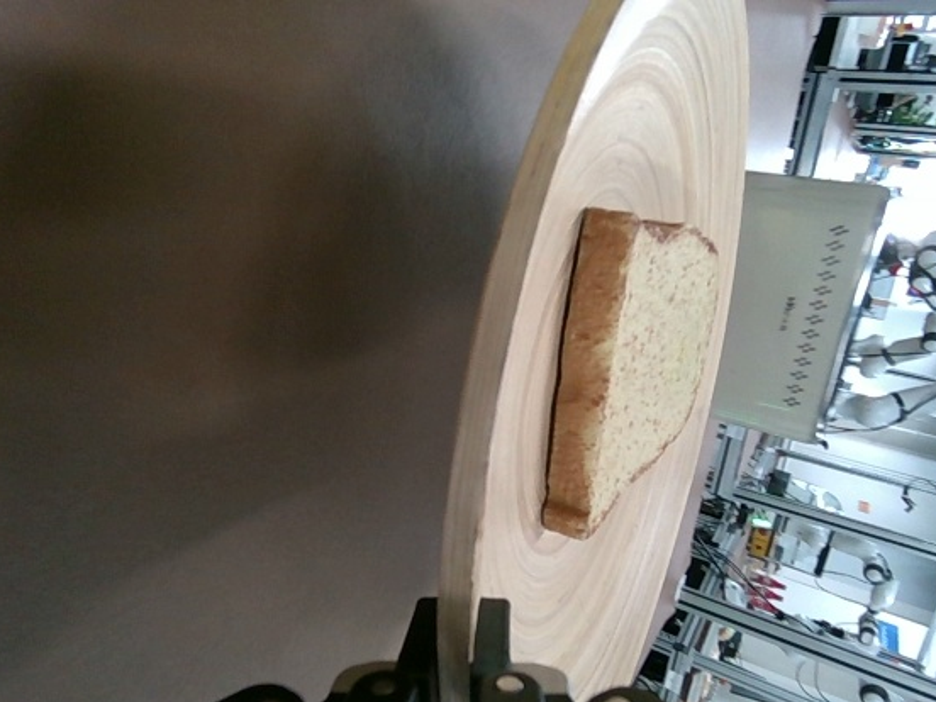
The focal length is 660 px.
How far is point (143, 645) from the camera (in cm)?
20.5
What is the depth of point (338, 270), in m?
0.240
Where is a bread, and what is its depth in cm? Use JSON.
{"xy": [641, 289], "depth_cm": 20.0}
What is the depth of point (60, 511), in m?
0.171
